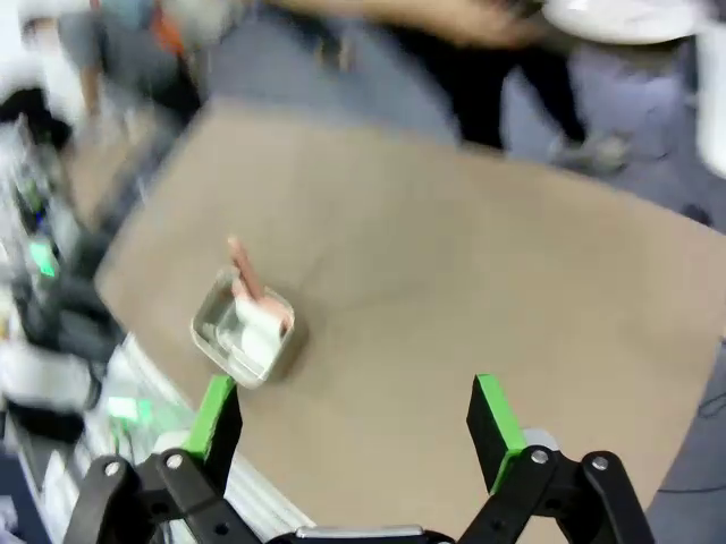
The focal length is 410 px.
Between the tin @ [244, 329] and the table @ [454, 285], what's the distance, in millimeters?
roughly 344 millimeters
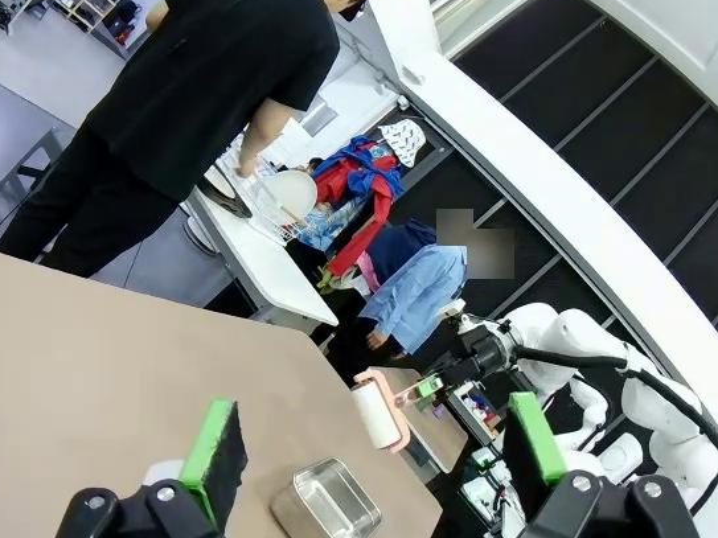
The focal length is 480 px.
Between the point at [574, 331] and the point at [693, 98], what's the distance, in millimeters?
roughly 4544 millimeters
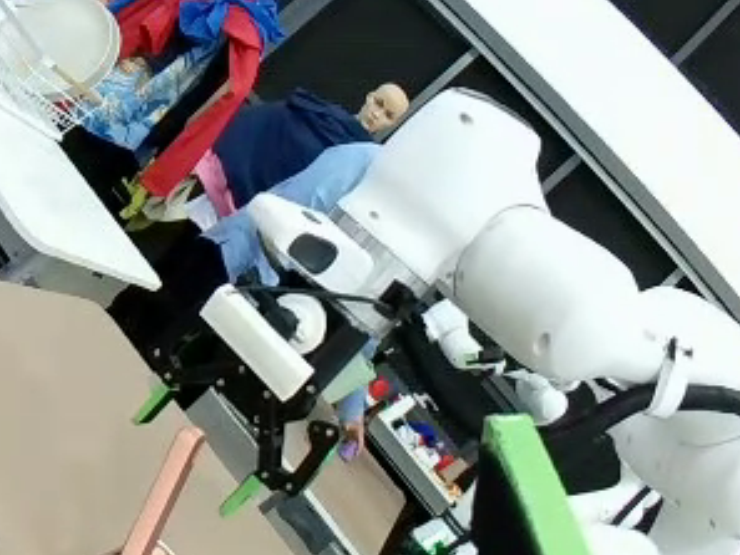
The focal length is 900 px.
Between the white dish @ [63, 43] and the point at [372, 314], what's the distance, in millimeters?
roughly 1378 millimeters
